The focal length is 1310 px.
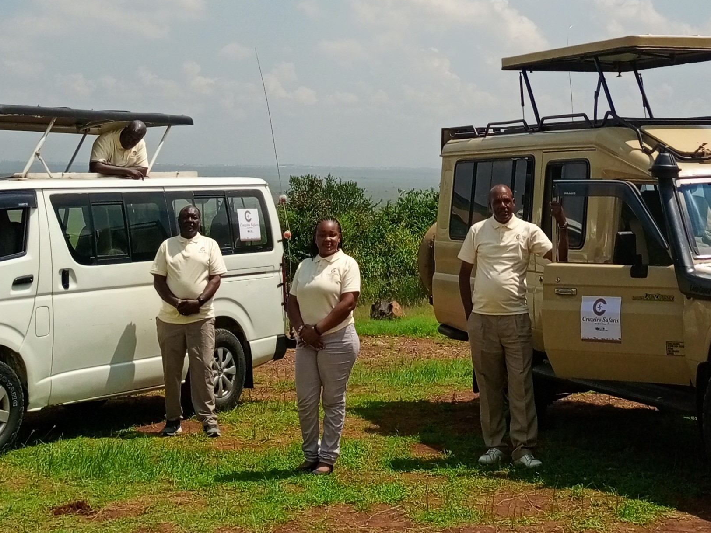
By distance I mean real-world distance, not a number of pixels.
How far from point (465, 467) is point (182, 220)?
3.03 m

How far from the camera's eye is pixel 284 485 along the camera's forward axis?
823 centimetres

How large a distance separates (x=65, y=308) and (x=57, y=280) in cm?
22

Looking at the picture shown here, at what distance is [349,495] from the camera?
7906 millimetres

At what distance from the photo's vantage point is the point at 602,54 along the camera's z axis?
10014 millimetres

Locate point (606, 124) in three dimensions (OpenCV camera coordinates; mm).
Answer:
(1837, -1040, 9511)

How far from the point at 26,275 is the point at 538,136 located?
396cm

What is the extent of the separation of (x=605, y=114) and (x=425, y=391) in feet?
12.1

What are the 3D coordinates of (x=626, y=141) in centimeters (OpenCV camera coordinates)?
(189, -87, 903)

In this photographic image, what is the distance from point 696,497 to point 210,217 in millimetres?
5186

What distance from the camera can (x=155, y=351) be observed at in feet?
35.2

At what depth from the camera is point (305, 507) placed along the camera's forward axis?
7686mm

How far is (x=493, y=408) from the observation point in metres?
8.80

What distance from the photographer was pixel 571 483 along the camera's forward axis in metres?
8.12

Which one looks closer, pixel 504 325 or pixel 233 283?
pixel 504 325

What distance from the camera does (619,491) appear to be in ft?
25.7

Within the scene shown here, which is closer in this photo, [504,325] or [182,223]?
[504,325]

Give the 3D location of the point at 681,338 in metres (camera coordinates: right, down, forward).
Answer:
(1.98, 0.44, 7.85)

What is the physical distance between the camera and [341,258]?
334 inches

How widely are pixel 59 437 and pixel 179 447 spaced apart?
1346 mm

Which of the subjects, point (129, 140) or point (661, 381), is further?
point (129, 140)
